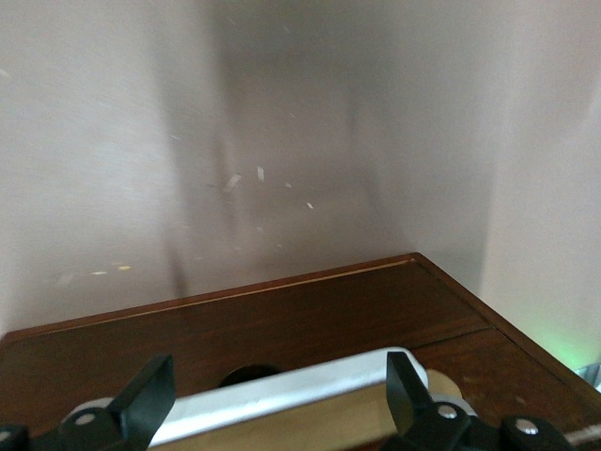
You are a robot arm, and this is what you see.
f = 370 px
From the lens, the handle near (282,399) is about 18.4 cm away.
The depth of the spot at (21,33) is 20.6 cm.
Between the spot at (458,219) and the spot at (181,59), the lens is nearest to the spot at (181,59).
